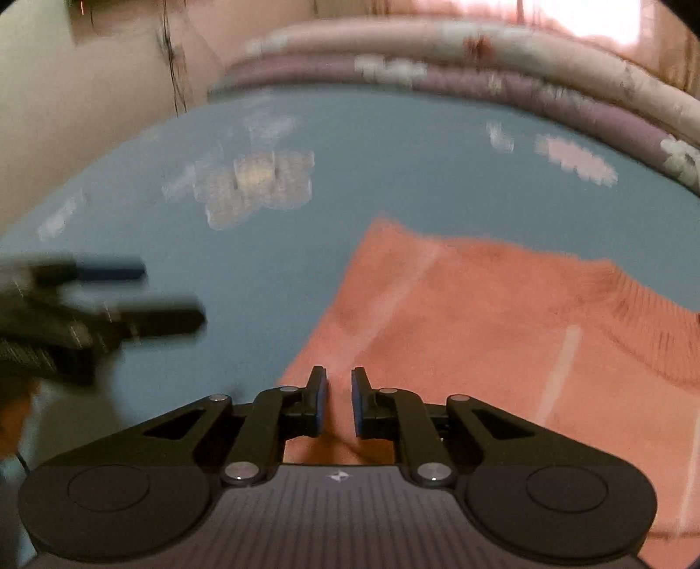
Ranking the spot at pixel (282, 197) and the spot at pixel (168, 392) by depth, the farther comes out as the spot at pixel (282, 197).
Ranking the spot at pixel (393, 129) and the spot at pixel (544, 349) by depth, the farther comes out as the spot at pixel (393, 129).
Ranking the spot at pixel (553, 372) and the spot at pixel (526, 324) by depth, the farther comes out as the spot at pixel (526, 324).
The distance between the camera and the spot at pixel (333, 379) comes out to 16.3 cm.
